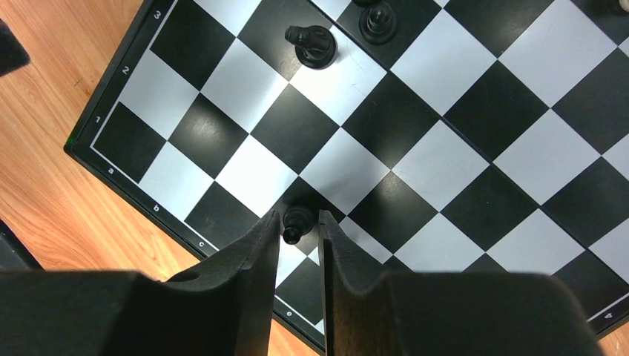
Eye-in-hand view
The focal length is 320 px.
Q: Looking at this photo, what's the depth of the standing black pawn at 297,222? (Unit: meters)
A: I'd say 0.154 meters.
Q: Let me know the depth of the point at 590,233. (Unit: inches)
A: Around 5.8 inches.
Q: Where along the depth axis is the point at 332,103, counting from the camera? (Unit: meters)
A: Around 0.147 meters.
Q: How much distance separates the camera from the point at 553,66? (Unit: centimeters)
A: The depth is 13.1 centimeters.
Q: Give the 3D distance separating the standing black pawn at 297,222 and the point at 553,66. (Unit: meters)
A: I get 0.129 meters.
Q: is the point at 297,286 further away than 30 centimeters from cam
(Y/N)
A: N.
